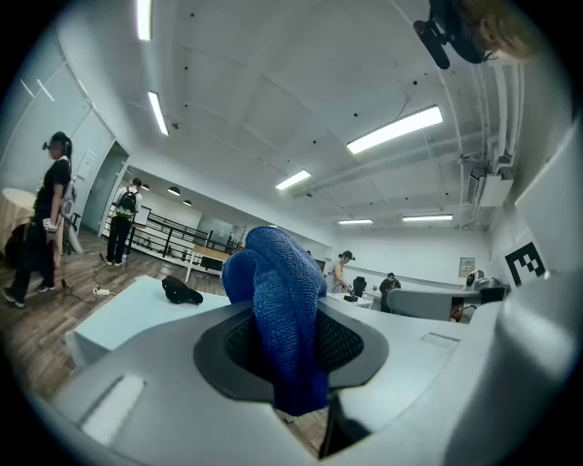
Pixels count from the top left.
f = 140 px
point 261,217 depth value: 4.54 m
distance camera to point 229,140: 3.16 m
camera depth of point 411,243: 3.90 m
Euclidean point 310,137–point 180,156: 3.60 m
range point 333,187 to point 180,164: 4.52 m
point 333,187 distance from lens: 3.88 m
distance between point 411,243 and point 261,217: 5.30 m
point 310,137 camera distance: 2.62 m
